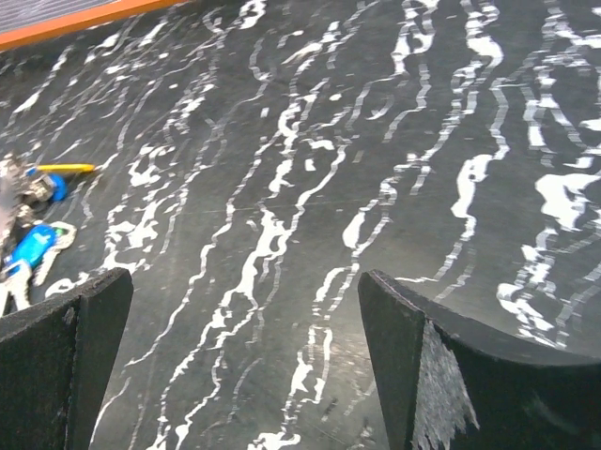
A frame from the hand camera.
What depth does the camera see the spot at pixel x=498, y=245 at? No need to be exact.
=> It's 26 centimetres away.
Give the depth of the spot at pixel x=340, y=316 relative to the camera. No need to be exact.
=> It's about 26 centimetres away.
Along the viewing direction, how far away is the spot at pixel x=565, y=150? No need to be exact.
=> Looks like 28 centimetres.
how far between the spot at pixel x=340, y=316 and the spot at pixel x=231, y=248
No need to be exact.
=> 9 centimetres or so.
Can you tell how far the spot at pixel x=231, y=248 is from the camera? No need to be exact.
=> Depth: 29 centimetres.
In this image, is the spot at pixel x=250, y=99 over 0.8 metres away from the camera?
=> No
